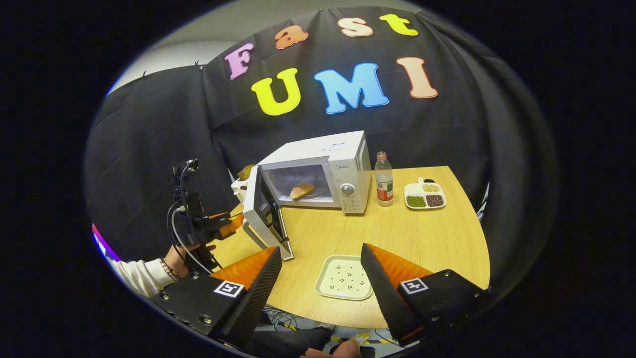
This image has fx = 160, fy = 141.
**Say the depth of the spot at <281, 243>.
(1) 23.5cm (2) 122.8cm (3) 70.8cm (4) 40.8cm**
(4)

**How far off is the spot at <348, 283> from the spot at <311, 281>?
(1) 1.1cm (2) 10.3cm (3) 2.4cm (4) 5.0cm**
(2)

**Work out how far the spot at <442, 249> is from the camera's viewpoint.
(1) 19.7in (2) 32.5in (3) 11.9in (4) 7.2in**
(3)

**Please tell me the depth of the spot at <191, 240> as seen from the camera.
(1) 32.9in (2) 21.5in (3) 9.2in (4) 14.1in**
(3)

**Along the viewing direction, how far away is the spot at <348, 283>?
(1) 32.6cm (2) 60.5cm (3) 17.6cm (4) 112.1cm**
(1)

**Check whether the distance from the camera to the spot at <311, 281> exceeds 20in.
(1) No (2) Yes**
(1)

